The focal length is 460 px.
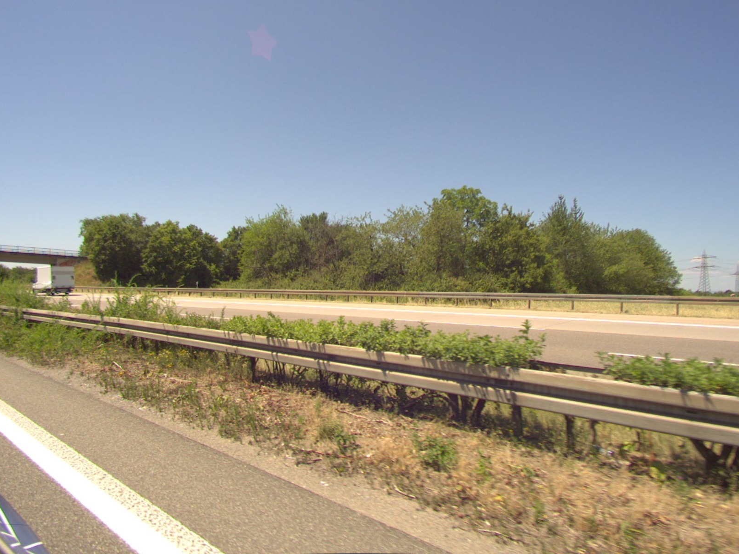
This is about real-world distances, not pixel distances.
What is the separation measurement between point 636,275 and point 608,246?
58.9 ft

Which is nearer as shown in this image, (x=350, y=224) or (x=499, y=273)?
(x=350, y=224)

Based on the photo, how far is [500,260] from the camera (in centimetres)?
4781

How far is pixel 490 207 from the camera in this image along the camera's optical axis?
51.1m

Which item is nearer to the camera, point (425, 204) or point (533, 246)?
point (425, 204)

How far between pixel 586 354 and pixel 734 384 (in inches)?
268

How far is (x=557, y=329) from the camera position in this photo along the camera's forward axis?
13.8 meters

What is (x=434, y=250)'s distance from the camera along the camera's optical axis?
39.9m

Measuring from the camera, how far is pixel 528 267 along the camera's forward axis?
46025 millimetres

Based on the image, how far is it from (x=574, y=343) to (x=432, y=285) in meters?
27.6

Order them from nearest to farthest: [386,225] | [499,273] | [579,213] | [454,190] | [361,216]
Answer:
[386,225] → [361,216] → [499,273] → [454,190] → [579,213]

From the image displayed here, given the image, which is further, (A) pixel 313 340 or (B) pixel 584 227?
(B) pixel 584 227

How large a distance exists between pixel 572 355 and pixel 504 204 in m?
42.7

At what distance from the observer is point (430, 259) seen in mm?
38878

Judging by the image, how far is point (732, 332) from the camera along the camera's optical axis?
41.6ft

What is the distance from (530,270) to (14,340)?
43127mm

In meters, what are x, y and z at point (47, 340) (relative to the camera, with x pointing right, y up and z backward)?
(-6.99, -1.33, -9.89)

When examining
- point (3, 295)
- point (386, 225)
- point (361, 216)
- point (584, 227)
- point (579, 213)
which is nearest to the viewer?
point (3, 295)

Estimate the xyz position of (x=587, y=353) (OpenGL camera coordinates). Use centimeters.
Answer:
(450, -153, -960)

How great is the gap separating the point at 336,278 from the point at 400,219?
8893mm

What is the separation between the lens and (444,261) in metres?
44.1

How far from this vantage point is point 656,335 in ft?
39.3

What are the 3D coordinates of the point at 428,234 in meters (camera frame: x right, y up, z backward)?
(5.52, 3.88, -43.02)
